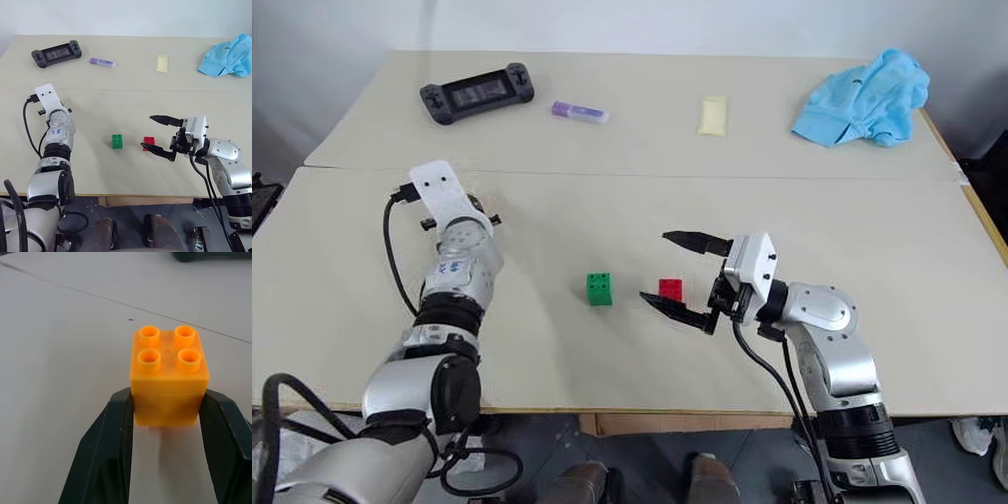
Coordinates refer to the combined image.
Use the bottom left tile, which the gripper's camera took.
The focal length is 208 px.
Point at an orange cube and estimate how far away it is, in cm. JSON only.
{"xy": [168, 364], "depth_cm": 8.5}
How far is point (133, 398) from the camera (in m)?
0.09
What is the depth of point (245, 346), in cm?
15.8
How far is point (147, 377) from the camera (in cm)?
8.1
